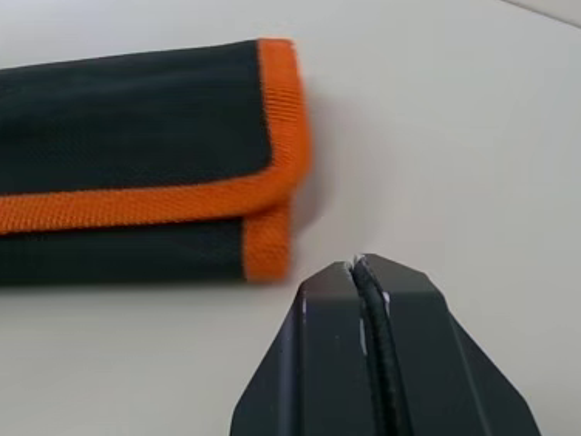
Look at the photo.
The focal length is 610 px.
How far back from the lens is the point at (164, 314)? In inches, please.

5.3 in.

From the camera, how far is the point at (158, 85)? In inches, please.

6.2 in.

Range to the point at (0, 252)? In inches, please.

5.4 in.

